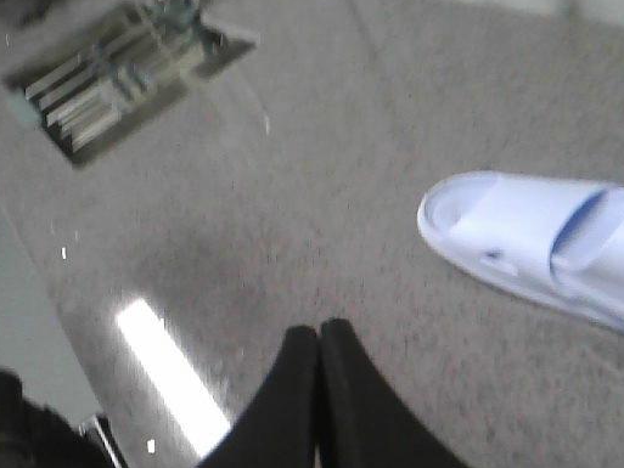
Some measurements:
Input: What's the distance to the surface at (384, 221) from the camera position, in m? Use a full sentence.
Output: Along the camera's viewing axis, the surface at (384, 221) is 0.570 meters out.
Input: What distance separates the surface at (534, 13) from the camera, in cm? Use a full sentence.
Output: From where the picture was taken, the surface at (534, 13) is about 67.8 centimeters away.
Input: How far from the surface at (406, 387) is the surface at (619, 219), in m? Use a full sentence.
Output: The straight-line distance between the surface at (619, 219) and the surface at (406, 387) is 0.188 meters.
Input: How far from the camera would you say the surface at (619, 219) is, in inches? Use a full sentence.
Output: The camera sees the surface at (619, 219) at a depth of 15.4 inches.
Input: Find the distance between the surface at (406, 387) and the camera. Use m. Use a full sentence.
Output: In camera coordinates, the surface at (406, 387) has a depth of 0.444 meters.
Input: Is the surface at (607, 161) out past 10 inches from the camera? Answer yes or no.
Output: yes
